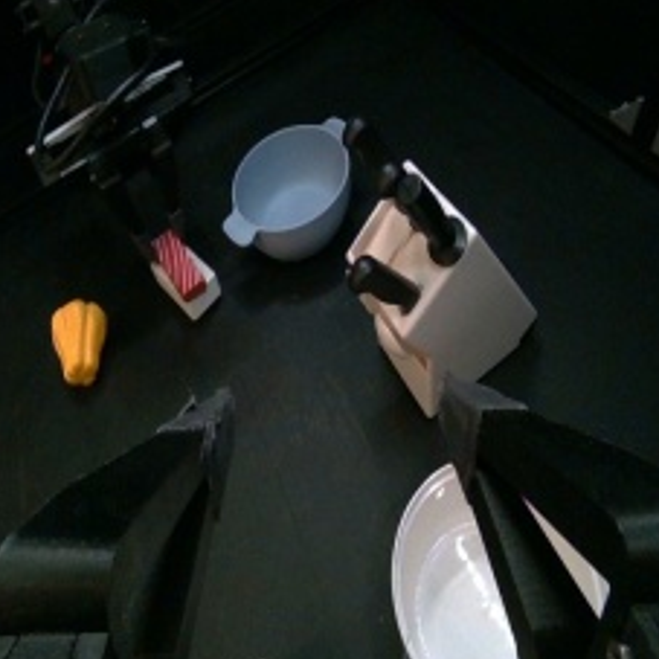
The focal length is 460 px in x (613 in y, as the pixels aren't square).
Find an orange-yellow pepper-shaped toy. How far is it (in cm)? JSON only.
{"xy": [79, 329], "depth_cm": 42.8}
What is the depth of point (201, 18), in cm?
63.1
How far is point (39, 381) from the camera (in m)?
0.460
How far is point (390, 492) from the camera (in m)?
0.332
